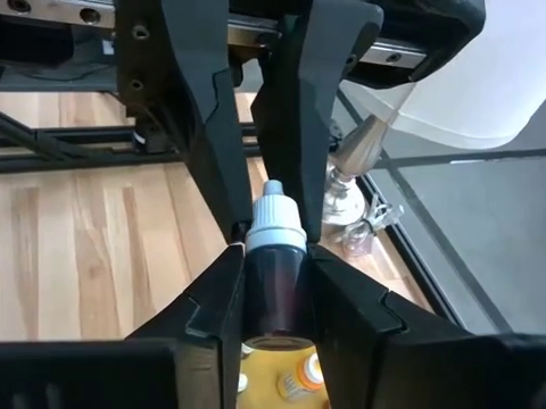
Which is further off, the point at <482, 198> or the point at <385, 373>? The point at <482, 198>.
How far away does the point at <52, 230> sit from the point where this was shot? 47.7 centimeters.
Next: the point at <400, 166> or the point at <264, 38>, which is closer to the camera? The point at <264, 38>.
